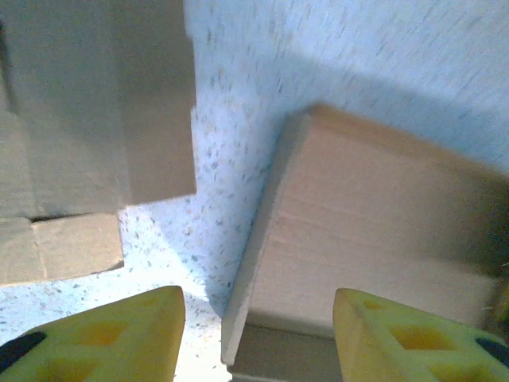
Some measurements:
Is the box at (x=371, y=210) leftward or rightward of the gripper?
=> Right.
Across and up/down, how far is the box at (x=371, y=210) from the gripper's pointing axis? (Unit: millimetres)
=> Right: 79mm, then down: 38mm.
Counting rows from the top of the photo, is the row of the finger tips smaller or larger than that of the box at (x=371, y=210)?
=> Larger.
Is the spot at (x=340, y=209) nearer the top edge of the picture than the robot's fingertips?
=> Yes.
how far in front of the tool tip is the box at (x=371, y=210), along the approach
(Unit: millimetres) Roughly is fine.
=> 120mm.
